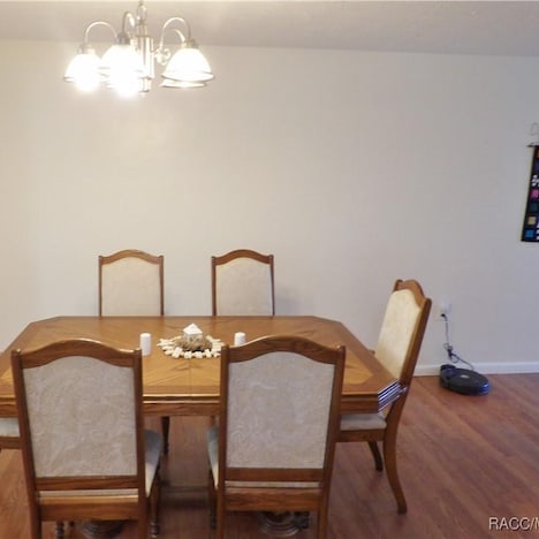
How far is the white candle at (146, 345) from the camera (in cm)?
224.2
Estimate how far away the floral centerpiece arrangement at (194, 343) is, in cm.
225.2
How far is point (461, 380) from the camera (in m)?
3.564
